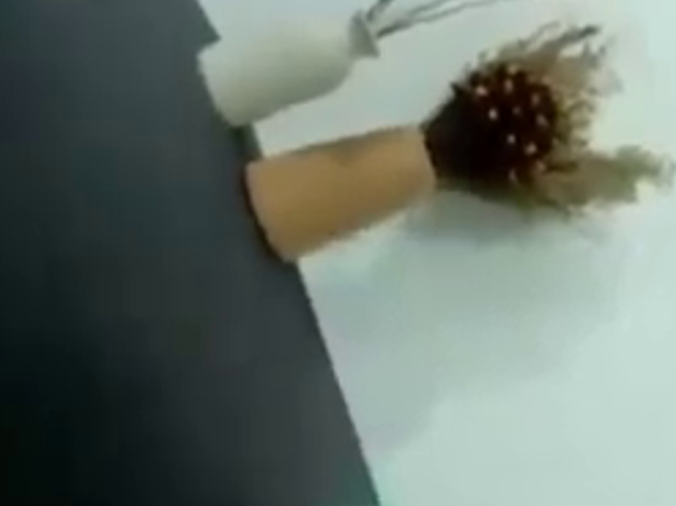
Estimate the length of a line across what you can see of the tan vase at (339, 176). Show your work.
Real span ≈ 7.0 cm
Edges: (330, 143), (355, 230)
Apparent span = sqrt((355 - 330)^2 + (230 - 143)^2) = 91 px
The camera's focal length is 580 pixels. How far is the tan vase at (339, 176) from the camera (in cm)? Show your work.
Distance = focal length * real span / apparent span = 580 * 7.0 / 91 = 44.6 cm
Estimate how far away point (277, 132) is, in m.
0.587
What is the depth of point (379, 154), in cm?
42.4
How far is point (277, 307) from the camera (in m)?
0.405
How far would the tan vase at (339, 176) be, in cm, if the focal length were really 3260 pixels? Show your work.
Distance = focal length * real span / apparent span = 3260 * 7.0 / 91 = 250.8 cm
